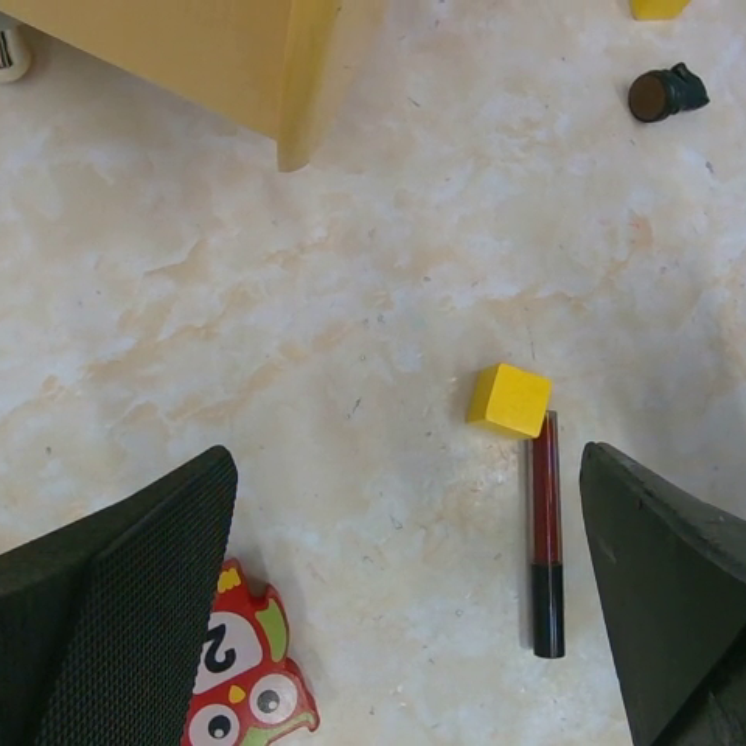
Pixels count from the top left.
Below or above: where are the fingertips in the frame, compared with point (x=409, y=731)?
above
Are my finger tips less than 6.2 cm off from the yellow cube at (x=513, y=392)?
no
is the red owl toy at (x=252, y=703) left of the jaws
yes
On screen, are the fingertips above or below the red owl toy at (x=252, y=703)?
above
